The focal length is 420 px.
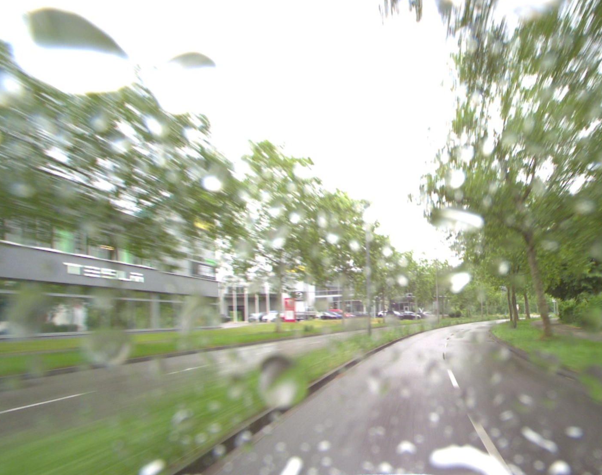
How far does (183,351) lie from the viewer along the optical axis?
62.0ft

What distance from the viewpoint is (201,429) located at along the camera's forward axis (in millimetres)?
4893

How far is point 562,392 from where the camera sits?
7249 mm

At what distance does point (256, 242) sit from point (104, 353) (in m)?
14.9

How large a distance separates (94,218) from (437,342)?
57.3 ft

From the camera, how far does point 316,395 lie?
27.2 feet

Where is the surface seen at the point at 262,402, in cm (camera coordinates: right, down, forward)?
(-58, 250, 642)

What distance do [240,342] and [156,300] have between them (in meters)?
14.1

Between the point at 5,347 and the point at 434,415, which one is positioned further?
the point at 5,347

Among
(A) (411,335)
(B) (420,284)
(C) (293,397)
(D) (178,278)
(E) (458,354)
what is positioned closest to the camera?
(C) (293,397)

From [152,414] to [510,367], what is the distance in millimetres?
10031

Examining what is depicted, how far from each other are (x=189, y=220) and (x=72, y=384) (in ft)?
24.7

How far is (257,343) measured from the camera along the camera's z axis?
983 inches

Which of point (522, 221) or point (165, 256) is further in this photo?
point (165, 256)

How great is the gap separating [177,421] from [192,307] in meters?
36.1

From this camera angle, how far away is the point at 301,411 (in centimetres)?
666

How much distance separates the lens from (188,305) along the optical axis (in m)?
39.7

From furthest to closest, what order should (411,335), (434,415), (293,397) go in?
(411,335) > (293,397) > (434,415)

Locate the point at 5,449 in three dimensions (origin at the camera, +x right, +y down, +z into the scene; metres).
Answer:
(-2.68, 1.98, 4.32)

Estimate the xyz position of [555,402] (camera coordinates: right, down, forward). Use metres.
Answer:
(4.49, 2.83, 6.34)

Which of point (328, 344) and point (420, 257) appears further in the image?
point (420, 257)

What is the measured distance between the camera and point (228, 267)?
36.5 metres

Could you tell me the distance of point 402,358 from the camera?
14.8 meters
